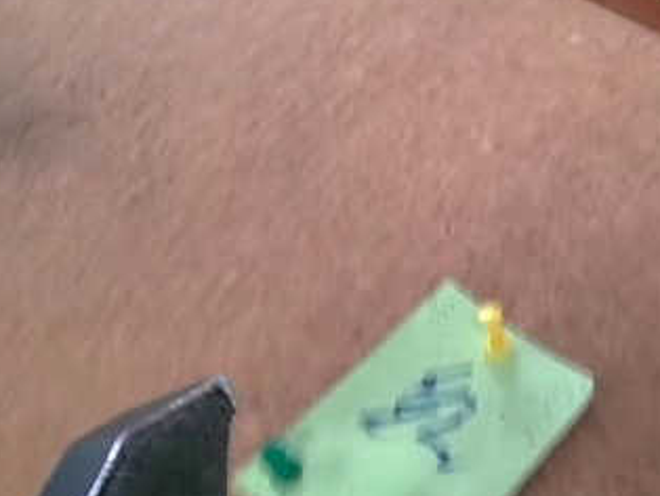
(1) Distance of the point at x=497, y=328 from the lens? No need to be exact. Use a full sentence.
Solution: From where the picture was taken, the point at x=497, y=328 is about 8 inches away.
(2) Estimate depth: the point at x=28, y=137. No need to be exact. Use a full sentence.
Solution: The depth at the point at x=28, y=137 is 11 inches.
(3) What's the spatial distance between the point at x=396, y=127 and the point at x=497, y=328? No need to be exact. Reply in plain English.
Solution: Straight-line distance, the point at x=396, y=127 to the point at x=497, y=328: 3 inches.
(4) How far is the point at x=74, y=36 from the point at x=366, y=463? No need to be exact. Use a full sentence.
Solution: The real-world distance between the point at x=74, y=36 and the point at x=366, y=463 is approximately 8 inches.
